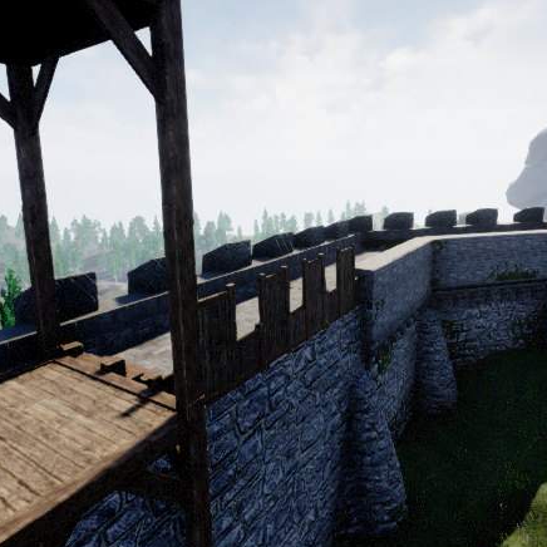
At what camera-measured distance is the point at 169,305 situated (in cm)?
575

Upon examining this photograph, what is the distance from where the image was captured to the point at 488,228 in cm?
2476

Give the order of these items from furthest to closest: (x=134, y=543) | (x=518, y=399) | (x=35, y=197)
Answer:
(x=518, y=399) → (x=35, y=197) → (x=134, y=543)

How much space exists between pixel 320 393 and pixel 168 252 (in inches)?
319

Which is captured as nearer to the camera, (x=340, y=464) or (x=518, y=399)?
(x=340, y=464)

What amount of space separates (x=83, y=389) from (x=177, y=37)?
5.73 m

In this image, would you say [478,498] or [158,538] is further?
[478,498]

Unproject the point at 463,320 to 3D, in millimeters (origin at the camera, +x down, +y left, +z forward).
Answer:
(2515, -10449, 21754)

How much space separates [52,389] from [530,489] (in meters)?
15.6

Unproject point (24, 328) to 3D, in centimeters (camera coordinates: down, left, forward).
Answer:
(113, 536, 915)

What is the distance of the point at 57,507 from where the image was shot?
4.61m

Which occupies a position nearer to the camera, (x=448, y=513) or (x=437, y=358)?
(x=448, y=513)

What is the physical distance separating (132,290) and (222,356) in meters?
5.08

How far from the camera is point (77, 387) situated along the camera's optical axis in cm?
722

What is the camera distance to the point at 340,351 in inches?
514

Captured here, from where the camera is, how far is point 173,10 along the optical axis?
16.1 feet

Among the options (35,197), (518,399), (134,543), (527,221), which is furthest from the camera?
(527,221)

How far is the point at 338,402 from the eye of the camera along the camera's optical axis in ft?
43.4

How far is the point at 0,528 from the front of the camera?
434 cm

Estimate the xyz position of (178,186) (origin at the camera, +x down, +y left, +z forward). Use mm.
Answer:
(-1177, 1251, 5334)

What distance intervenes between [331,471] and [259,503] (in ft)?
13.4

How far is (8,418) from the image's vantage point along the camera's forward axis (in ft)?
21.0

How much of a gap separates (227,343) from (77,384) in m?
2.71
